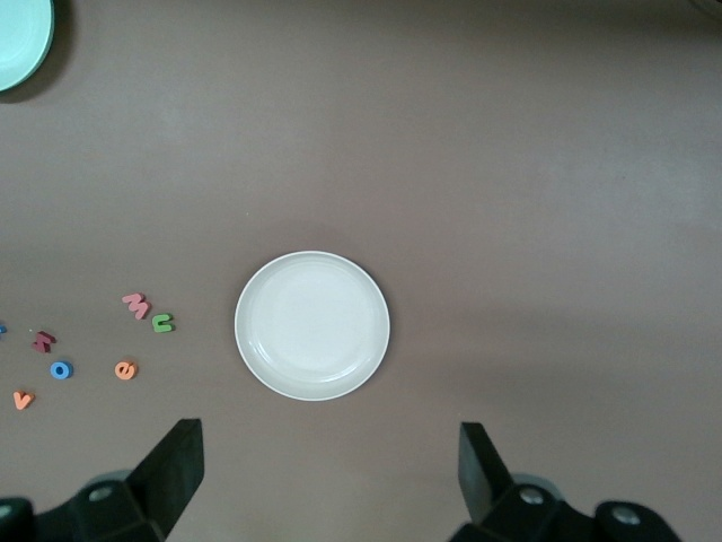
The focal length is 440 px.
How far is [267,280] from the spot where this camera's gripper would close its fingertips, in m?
0.418

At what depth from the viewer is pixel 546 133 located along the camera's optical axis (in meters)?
0.543

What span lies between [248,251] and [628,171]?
49.7cm

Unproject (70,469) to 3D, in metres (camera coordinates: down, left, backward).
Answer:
(0.284, 0.424, -0.625)

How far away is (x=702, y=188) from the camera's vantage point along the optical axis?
55.0 centimetres

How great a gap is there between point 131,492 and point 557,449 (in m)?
0.626

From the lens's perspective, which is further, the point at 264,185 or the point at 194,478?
the point at 264,185

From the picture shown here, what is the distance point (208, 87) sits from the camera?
540 mm

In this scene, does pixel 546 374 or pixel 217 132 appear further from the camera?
pixel 546 374

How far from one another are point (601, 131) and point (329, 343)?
0.439m

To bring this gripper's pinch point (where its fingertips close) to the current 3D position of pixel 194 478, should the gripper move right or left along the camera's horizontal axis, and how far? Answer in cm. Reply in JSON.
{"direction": "left", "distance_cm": 4.4}

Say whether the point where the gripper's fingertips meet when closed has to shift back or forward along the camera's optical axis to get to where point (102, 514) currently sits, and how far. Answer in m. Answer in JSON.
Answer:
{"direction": "back", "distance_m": 0.065}

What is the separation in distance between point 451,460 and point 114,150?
613 millimetres

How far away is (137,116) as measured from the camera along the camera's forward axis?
54.7 cm

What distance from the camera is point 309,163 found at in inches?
21.76

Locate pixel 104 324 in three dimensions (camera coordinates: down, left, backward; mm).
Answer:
(71, 353, -590)

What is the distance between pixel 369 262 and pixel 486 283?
0.157 meters

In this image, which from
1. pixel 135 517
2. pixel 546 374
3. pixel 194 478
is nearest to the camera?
pixel 135 517

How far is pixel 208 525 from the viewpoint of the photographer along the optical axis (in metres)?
0.636

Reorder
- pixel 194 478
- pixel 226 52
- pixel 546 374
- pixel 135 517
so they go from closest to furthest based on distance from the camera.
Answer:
pixel 135 517
pixel 194 478
pixel 226 52
pixel 546 374

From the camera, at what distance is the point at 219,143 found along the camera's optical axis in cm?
55.0

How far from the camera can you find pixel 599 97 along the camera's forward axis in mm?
535

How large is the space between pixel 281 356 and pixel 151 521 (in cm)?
47.8

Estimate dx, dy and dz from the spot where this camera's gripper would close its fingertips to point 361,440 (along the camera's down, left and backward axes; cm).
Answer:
(17.6, -0.7, -44.6)

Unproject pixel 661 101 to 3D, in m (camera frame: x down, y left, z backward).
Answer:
(-0.212, -0.369, -0.535)

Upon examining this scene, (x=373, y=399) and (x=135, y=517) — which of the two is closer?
(x=135, y=517)

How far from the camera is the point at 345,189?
1.828 feet
